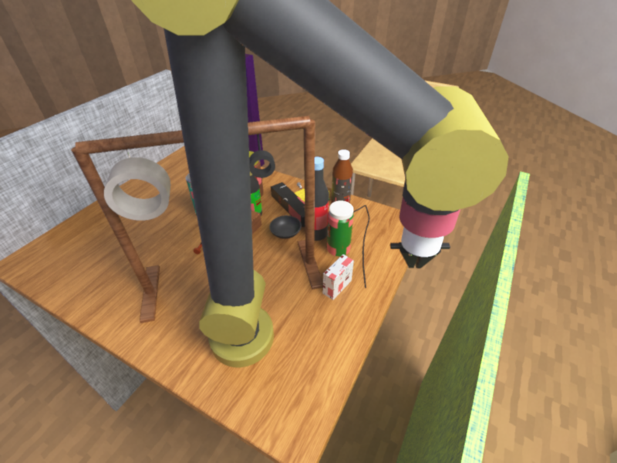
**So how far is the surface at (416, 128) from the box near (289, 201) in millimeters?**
688

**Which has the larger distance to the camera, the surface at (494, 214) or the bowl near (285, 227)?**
surface at (494, 214)

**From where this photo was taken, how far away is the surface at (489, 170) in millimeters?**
361

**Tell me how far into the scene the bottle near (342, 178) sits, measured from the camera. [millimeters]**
989

